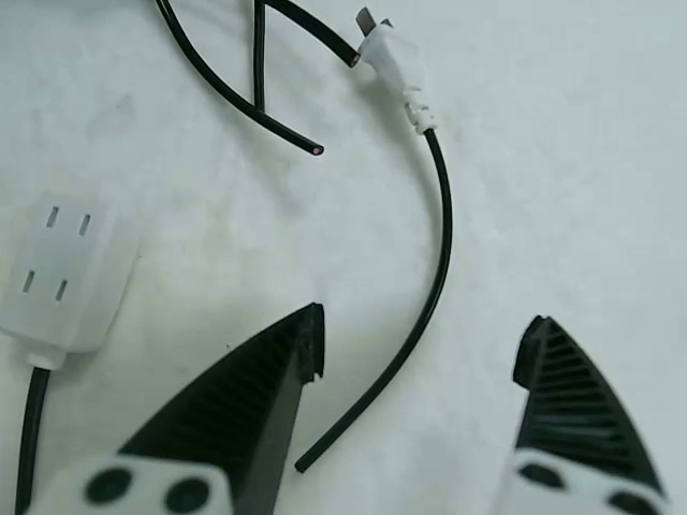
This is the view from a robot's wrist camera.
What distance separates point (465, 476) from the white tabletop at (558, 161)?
11.1 centimetres
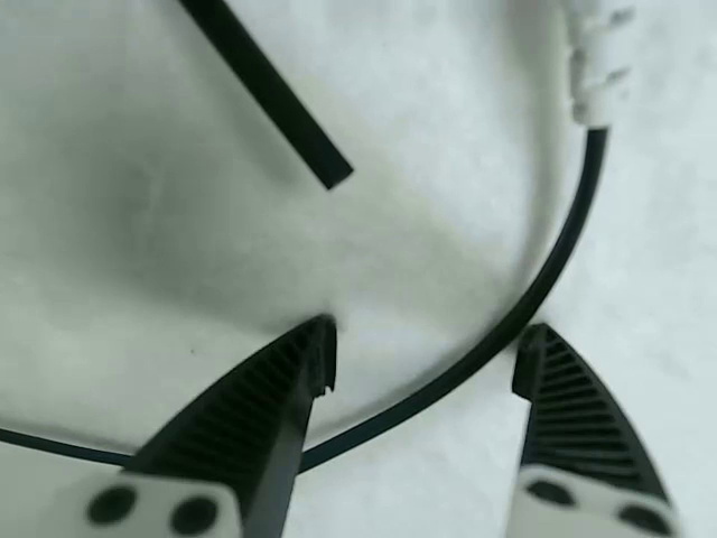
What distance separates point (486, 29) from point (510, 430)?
9.8 centimetres
